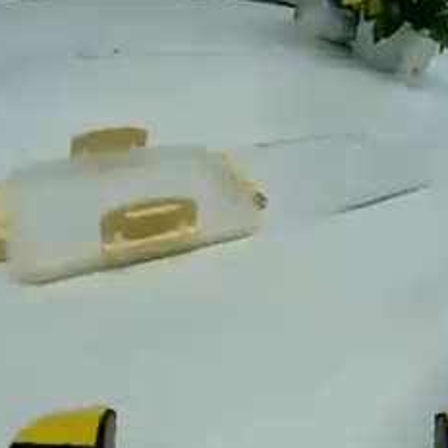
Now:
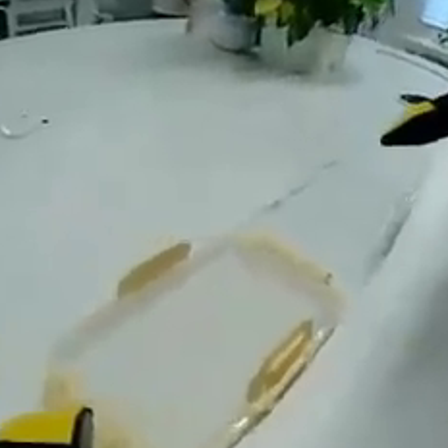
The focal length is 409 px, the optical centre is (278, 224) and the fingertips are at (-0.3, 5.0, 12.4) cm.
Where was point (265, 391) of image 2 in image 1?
[120, 238]
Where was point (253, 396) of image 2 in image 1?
[106, 236]
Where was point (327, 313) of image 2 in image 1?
[243, 223]
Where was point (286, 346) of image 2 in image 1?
[152, 207]
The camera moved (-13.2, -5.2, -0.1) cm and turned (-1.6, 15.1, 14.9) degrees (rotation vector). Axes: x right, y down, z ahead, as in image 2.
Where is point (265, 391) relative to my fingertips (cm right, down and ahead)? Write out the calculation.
In image 1: (120, 238)
Lens distortion: large, but it mostly cancels out here
Corrected for the turn = (120, 238) rotated by (1.6, -15.1, -14.9) degrees = (-10, 290)
Shift in x = -10 − 265 = -275 px
Pixels from centre = -10 − 278 = -288 px
Depth = (focal length × move right − pixels from centre × move ahead) / shift = (409 × (-13.2) − (-288) × (-0.1)) / (-275) = (-5398.8 − 28.8) / (-275) = -5427.6 / (-275) = 19.7 cm
Right of the camera ≈ -0.7 cm
Down from the camera ≈ 8.5 cm
From the fingertips = (right, down, depth) − fingertips = (-0.7, 8.5, 19.7) − (-0.3, 5.0, 12.4) = (-0.4, 3.5, 7.3) cm
Would the fingertips close on that exact spot? no
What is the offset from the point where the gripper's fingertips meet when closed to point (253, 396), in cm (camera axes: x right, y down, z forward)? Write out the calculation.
In image 1: (106, 236)
Lens distortion: large, but it mostly cancels out here
Corrected for the turn = (106, 236) rotated by (1.6, -15.1, -14.9) degrees = (-29, 292)
Shift in x = -29 − 253 = -282 px
Pixels from centre = -29 − 278 = -307 px
Depth = (focal length × move right − pixels from centre × move ahead) / shift = (409 × (-13.2) − (-307) × (-0.1)) / (-282) = (-5398.8 − 30.7) / (-282) = -5429.5 / (-282) = 19.3 cm
Right of the camera ≈ -1.2 cm
Down from the camera ≈ 8.7 cm
From the fingertips = (right, down, depth) − fingertips = (-1.2, 8.7, 19.3) − (-0.3, 5.0, 12.4) = (-0.9, 3.7, 6.9) cm
Would the fingertips close on that exact spot? no
